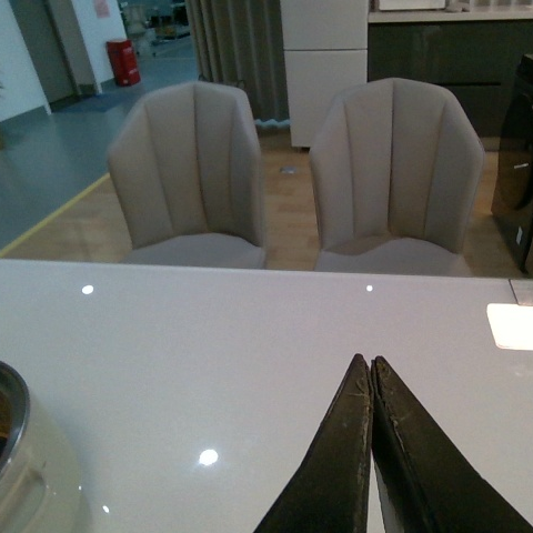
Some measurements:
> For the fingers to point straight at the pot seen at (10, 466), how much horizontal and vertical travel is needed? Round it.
left: 24 centimeters, down: 21 centimeters
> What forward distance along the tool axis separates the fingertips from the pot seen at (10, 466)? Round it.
approx. 13 centimeters
